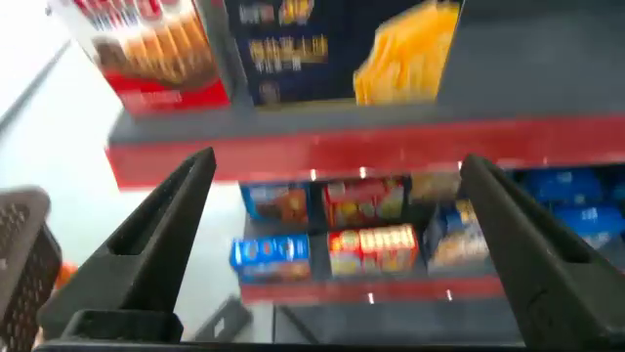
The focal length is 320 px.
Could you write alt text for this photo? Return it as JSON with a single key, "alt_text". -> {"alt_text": "Blurry view past two dark gripper fingers of colorful packages on dark shelves with red edges"}
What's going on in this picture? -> A gripper with two dark fingers is facing shelves stocked with colorful packaged goods, and the whole view is rather blurry.
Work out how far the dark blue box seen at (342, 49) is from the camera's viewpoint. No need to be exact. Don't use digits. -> Twenty-three centimetres
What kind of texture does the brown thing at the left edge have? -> A woven, basket-like texture
